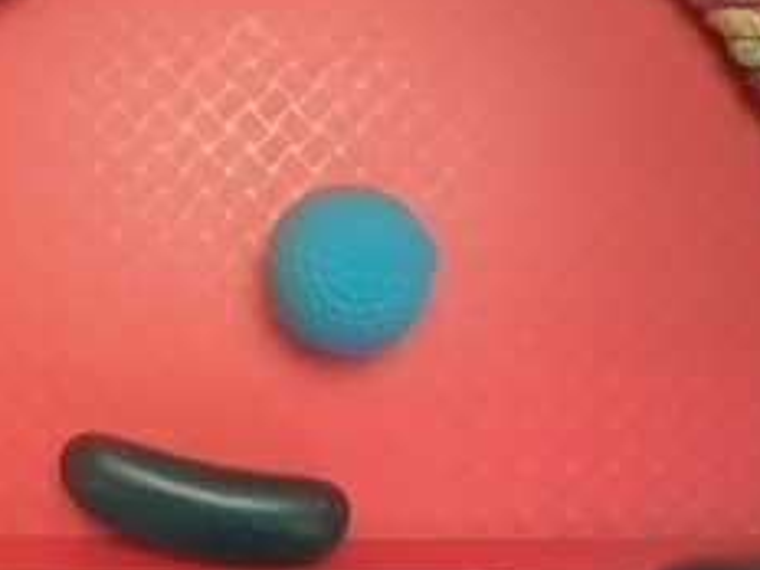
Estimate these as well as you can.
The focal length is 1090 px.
Query: How far would I have to move to get from the blue ball at (352, 270) to the tray at (50, 194) in a straight line? (in centimetres) Round it.
Result: 9cm
Query: Could you tell me the width of the dark teal cucumber toy at (204, 499)? (in centimetres) Round it.
Result: 2cm
Query: how long the dark teal cucumber toy at (204, 499) is? (in centimetres) Round it.
Result: 7cm
Query: Let me know the depth of the dark teal cucumber toy at (204, 499). (in centimetres) Round it.
Result: 26cm
Query: Let me know the depth of the tray at (50, 194). (in centimetres) Round it.
Result: 28cm
Query: i need the depth for the blue ball at (352, 270)
(in centimetres) Round it.
Result: 25cm
